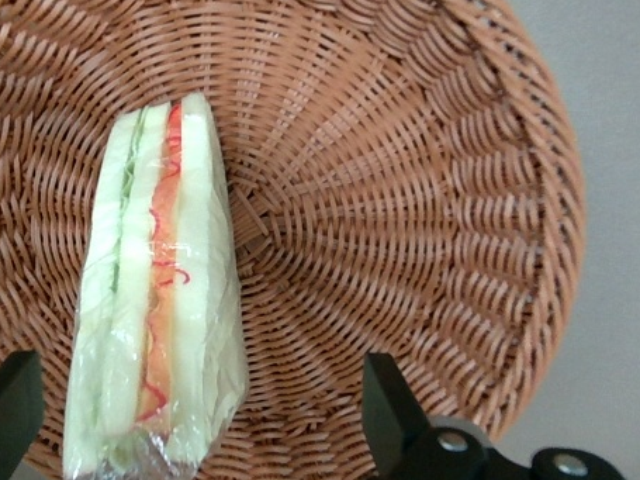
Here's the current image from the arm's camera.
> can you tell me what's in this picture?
a plastic-wrapped sandwich is lying in a brown woven basket, with black gripper fingers at the bottom edge.
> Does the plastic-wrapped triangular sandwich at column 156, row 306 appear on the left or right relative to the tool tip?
left
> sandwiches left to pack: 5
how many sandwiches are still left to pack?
there are 5 sandwiches left to pack.
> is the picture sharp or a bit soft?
a bit soft
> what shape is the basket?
round
